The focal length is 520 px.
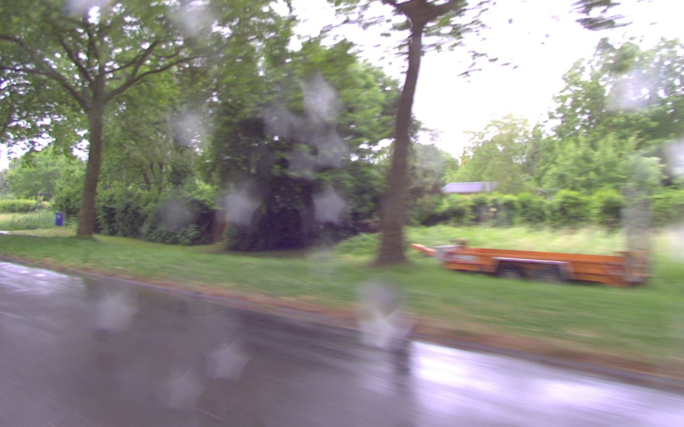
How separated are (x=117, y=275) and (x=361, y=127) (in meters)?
14.2

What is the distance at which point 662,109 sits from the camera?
1727 inches

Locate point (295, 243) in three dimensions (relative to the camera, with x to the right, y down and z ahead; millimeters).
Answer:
(-2305, 1445, 25747)

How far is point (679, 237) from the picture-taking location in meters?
15.6

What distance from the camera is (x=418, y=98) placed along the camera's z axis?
9847mm

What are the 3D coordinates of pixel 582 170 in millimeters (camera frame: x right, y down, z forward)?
(15743, -2750, 34721)

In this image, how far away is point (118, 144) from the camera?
4166 cm

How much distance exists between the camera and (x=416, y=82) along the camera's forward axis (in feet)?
32.2

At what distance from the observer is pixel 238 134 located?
25.5 metres

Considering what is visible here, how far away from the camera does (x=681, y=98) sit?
45.2 metres

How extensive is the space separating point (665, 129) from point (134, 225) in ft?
158

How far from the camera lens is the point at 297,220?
24.6 meters

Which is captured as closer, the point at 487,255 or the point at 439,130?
the point at 487,255

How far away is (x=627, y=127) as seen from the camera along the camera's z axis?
46.2m

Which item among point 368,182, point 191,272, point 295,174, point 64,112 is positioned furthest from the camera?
point 64,112

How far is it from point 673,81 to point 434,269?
162ft

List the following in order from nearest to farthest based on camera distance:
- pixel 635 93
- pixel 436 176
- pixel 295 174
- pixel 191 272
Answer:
1. pixel 191 272
2. pixel 295 174
3. pixel 436 176
4. pixel 635 93

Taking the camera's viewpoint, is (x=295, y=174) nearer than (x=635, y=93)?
Yes

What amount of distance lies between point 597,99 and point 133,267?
45220 mm

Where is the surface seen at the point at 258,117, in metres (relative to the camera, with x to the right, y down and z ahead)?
(-3.87, -4.31, 24.04)

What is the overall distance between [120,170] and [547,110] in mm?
39537

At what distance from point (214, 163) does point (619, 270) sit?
20.0 metres
